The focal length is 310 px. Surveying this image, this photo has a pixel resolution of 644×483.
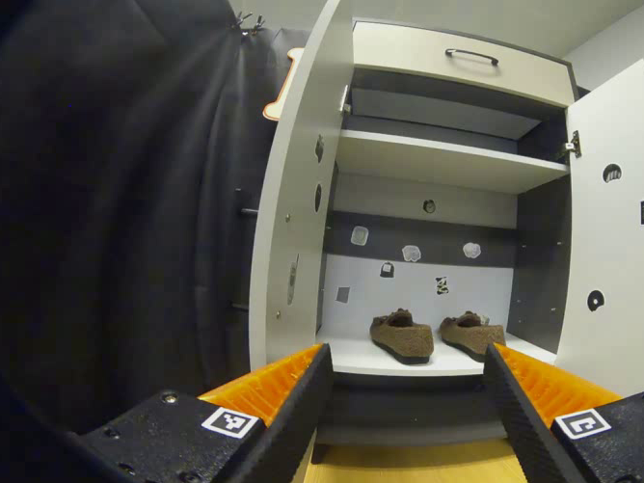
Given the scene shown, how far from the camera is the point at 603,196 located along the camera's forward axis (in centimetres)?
33.0

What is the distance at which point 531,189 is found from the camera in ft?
1.976

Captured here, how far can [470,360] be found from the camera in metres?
0.488

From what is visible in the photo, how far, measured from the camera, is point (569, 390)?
2.88 inches

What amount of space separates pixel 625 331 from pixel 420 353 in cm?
33.4

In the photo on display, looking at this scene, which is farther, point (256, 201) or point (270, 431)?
point (256, 201)

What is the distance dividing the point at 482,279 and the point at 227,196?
74.1cm

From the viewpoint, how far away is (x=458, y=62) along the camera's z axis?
0.476 meters

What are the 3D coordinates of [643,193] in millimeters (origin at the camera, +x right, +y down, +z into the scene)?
(421, -64, 237)

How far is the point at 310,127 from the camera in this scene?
0.305 m

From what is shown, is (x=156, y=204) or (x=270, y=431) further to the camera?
(x=156, y=204)

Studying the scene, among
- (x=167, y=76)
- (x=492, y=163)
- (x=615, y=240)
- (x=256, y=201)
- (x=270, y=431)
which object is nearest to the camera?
(x=270, y=431)

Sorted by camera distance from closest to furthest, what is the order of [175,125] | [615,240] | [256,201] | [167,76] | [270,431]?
[270,431] → [615,240] → [167,76] → [175,125] → [256,201]

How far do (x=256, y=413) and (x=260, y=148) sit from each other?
0.856 meters

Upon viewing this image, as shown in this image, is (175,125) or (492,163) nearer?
(492,163)

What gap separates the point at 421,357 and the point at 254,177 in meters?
0.670

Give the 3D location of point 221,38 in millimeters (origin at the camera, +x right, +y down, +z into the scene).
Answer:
(-382, -691, 743)

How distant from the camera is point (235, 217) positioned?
2.819ft

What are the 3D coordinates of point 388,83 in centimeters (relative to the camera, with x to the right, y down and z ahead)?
(11.9, -37.2, 55.3)

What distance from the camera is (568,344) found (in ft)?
1.271

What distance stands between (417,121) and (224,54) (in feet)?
2.213

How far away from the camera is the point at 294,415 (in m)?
0.097

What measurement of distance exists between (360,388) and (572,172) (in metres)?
0.750
